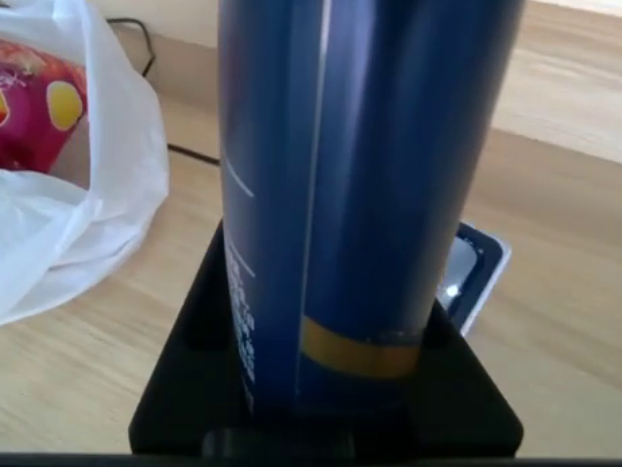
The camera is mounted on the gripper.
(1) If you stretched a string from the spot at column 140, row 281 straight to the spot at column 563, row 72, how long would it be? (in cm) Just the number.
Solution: 43.9
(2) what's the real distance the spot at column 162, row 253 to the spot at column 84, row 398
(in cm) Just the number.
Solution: 12.0
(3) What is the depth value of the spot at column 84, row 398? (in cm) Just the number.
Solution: 25.0
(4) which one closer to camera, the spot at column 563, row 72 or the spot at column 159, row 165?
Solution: spot at column 159, row 165
